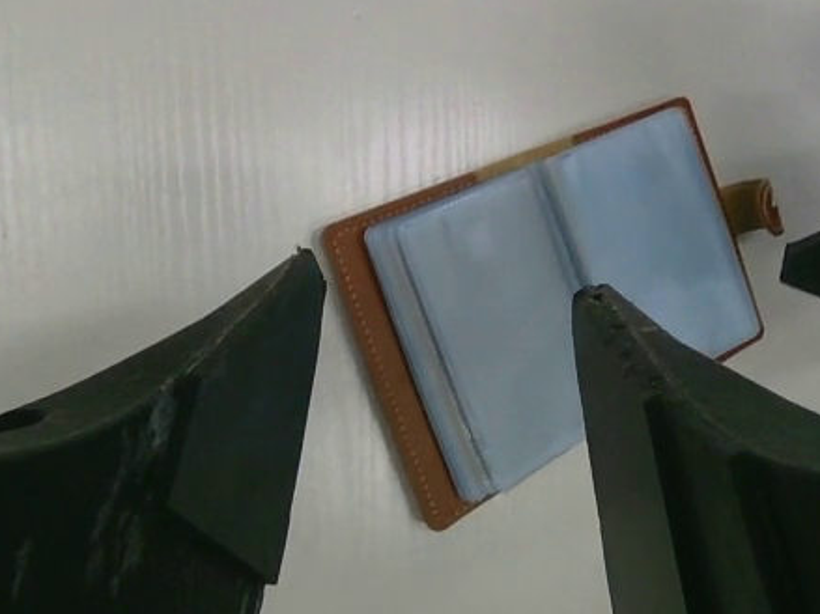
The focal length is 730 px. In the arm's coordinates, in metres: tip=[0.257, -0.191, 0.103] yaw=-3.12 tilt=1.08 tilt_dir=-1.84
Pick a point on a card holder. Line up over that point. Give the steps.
Card holder: pixel (438, 452)
Going straight down, the gripper lands at: (323, 303)
Gap right in the picture ≈ 0.036 m
Gap up in the picture ≈ -0.047 m
Picture right, in the arm's axes = (cos(yaw), sin(yaw)) = (cos(-3.12), sin(-3.12)) = (-1.000, -0.022)
Picture up, in the arm's axes = (-sin(yaw), cos(yaw)) = (0.022, -1.000)
Move = gap right × picture right + gap up × picture up = 0.036 × (-1.000, -0.022) + (-0.047) × (0.022, -1.000) = (-0.037, 0.046) m
Target = tip + move = (0.257, -0.191) + (-0.037, 0.046) = (0.220, -0.145) m
Length of the move = √((-0.037)² + 0.046²) = 0.059 m
Lined up to begin with (within 0.02 m)? 0.059 ≥ 0.02, so no
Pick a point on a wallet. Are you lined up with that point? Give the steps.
Wallet: pixel (462, 275)
Going straight down, the gripper lands at: (323, 303)
Gap right in the picture ≈ 0.041 m
Gap up in the picture ≈ 0.009 m
Picture right, in the arm's axes = (cos(yaw), sin(yaw)) = (cos(-3.12), sin(-3.12)) = (-1.000, -0.022)
Picture up, in the arm's axes = (-sin(yaw), cos(yaw)) = (0.022, -1.000)
Move = gap right × picture right + gap up × picture up = 0.041 × (-1.000, -0.022) + 0.009 × (0.022, -1.000) = (-0.041, -0.010) m
Target = tip + move = (0.257, -0.191) + (-0.041, -0.010) = (0.216, -0.201) m
Length of the move = √((-0.041)² + (-0.010)²) = 0.042 m
Lined up (within 0.02 m)? 0.042 ≥ 0.02, so no
